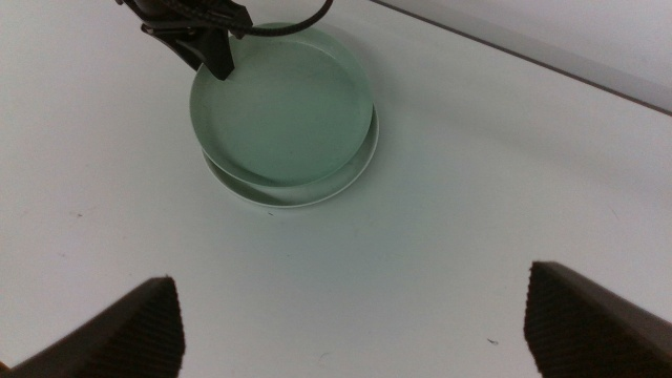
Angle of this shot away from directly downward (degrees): 25
